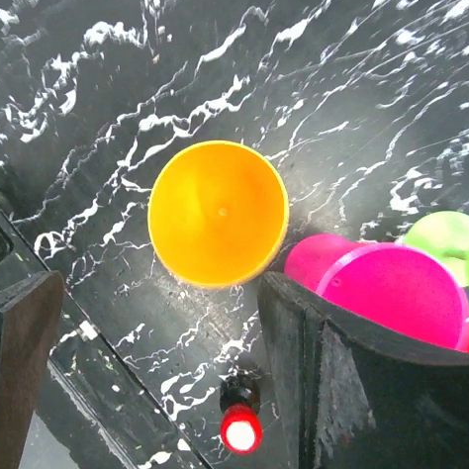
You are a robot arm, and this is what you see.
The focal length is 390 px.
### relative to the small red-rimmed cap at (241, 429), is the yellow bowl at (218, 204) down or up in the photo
Up.

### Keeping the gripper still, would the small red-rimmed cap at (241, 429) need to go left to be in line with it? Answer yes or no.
Yes.

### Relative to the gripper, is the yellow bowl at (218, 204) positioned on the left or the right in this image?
Right.

